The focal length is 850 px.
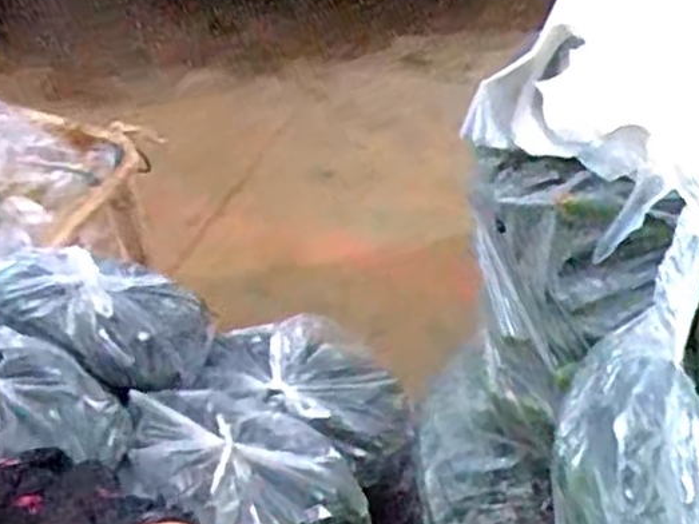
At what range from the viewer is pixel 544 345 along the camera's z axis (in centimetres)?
65.3

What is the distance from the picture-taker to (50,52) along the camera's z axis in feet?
7.233

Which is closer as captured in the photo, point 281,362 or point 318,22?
point 281,362

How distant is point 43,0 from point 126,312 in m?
1.335

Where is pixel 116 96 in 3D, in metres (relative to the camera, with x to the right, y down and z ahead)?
(-0.597, -0.424, 2.229)

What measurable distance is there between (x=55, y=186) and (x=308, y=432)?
66.3cm

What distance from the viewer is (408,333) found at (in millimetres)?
1910

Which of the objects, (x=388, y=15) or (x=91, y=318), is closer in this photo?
(x=91, y=318)

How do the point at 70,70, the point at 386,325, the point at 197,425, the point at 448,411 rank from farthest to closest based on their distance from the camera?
the point at 70,70, the point at 386,325, the point at 197,425, the point at 448,411

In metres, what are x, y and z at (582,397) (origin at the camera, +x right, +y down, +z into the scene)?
(0.145, 0.084, 0.522)

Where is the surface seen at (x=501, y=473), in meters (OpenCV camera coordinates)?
(0.139, 0.193, 0.767)

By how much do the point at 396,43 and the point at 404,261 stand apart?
2.871 feet

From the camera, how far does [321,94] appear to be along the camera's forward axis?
2184 millimetres

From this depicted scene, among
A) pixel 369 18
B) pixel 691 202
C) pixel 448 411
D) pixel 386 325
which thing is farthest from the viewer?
pixel 369 18

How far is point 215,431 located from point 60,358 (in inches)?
9.07

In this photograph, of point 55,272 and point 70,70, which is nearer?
point 55,272

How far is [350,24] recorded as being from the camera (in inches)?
97.32

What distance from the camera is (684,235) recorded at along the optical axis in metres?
0.457

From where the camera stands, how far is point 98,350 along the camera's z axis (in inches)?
45.08

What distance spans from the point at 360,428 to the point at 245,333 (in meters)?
0.222

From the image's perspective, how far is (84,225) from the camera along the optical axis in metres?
1.482

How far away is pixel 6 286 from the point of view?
3.909ft

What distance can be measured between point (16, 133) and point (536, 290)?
1092mm
